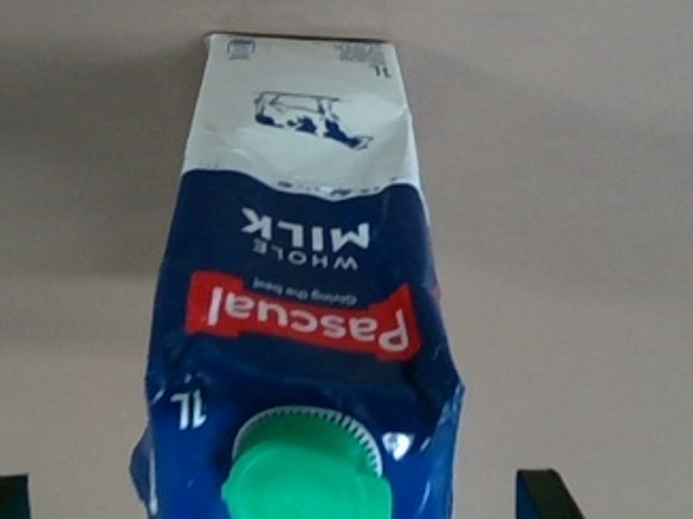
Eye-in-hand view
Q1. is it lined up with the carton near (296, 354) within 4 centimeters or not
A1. Yep.

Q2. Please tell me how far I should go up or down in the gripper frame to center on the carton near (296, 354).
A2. Up 2.2 centimeters.

